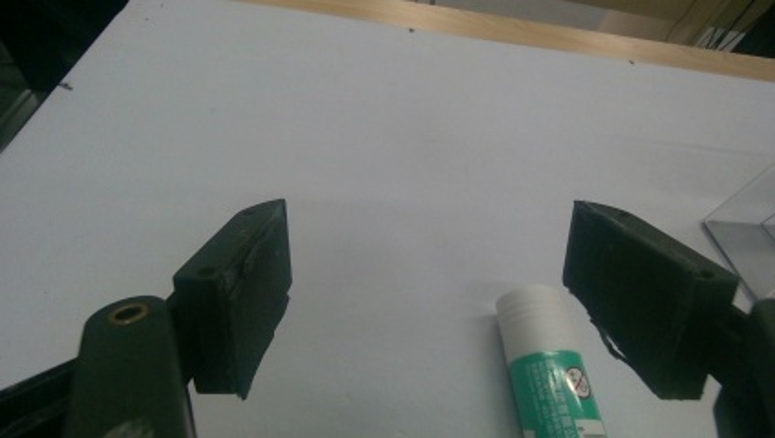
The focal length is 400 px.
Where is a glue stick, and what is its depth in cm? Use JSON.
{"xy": [558, 413], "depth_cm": 12.6}
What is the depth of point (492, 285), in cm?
17.9
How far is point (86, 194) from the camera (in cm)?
17.3
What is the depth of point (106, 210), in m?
0.170
